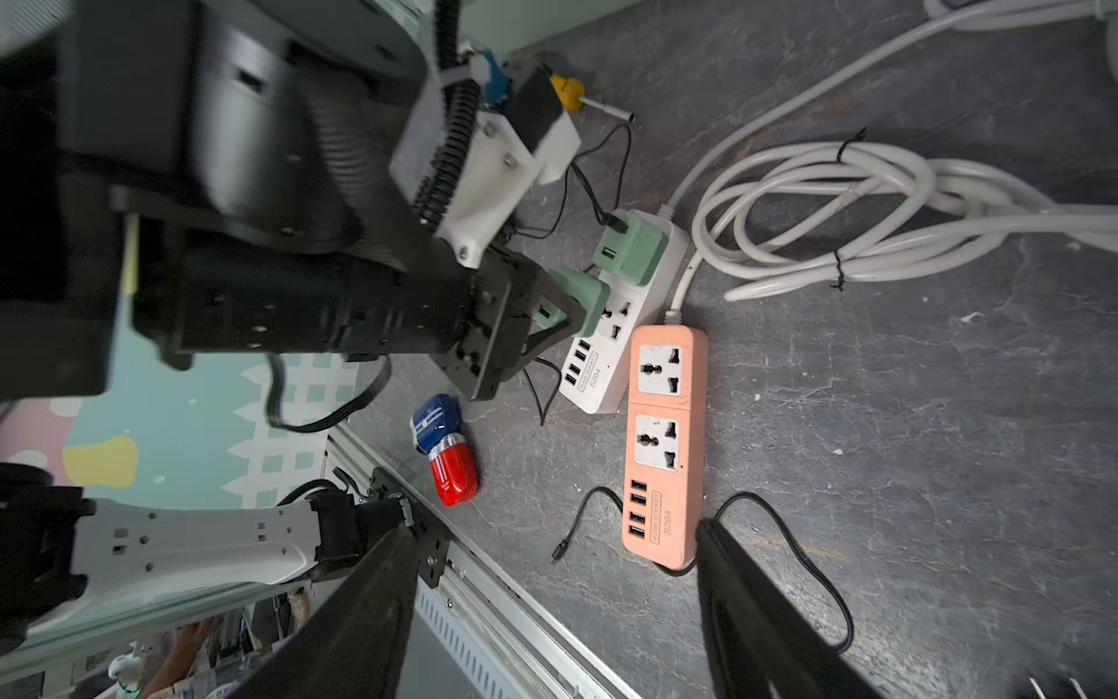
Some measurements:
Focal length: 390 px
required jaw opening for the orange power strip located at (662, 442) - 54 mm
distance from camera to the white power strip located at (610, 363) - 319 mm
camera depth of the orange power strip located at (662, 442) - 283 mm
